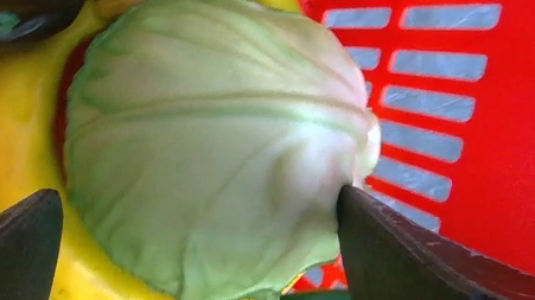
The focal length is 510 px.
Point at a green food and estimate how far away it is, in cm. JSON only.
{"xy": [225, 134], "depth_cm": 13.7}
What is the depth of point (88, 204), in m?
0.15
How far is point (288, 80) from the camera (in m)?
0.14
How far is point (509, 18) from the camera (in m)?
0.17
